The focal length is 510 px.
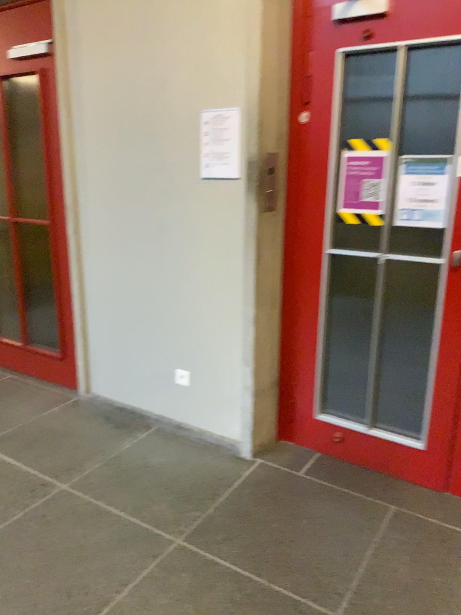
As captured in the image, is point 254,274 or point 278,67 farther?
point 254,274

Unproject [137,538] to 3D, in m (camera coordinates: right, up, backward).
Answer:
(-0.37, -0.96, -2.06)

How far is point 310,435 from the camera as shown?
2.68 m

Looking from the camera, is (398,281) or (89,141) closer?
(89,141)

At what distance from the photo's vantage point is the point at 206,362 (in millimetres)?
2713

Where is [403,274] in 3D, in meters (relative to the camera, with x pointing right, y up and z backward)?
(1.54, 0.24, -4.52)

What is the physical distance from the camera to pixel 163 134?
8.38 feet

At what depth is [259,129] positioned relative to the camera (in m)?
2.29

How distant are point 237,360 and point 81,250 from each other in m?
1.19

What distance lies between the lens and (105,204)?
9.39 feet

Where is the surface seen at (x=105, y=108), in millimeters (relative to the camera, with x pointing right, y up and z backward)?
(-659, 1023, -2721)

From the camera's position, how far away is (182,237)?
2.62 m

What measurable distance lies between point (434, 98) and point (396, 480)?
10.5 feet

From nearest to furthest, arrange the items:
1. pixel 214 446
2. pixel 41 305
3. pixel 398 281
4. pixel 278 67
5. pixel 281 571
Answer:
1. pixel 281 571
2. pixel 278 67
3. pixel 214 446
4. pixel 41 305
5. pixel 398 281

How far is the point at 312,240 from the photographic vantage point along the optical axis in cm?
248

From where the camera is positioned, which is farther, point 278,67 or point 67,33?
point 67,33

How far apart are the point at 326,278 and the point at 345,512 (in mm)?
1068

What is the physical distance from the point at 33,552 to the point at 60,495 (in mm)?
356

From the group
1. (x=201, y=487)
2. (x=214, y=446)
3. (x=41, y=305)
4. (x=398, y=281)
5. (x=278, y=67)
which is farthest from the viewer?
(x=398, y=281)

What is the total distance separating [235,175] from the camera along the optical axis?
2.38 m

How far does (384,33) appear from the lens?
2117mm

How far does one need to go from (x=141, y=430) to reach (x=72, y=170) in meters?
1.55

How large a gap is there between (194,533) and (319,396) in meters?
0.98
